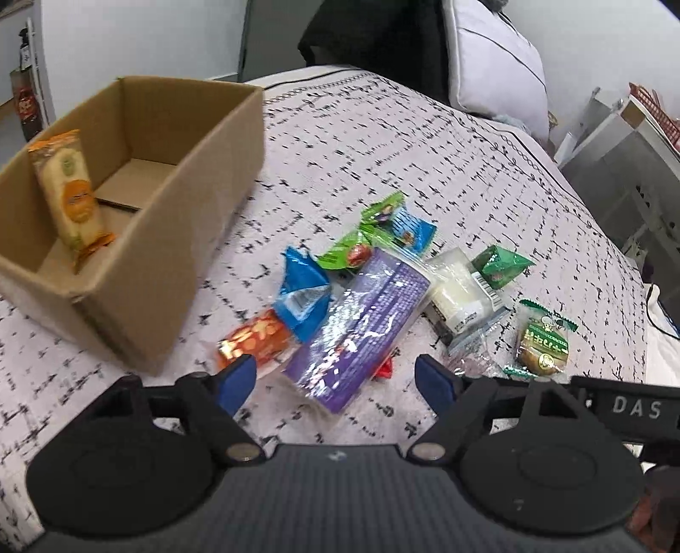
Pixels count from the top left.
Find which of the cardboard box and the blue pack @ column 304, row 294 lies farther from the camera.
blue pack
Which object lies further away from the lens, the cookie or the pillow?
pillow
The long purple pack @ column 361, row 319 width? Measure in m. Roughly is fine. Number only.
0.04
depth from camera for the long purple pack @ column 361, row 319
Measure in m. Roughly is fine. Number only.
0.17
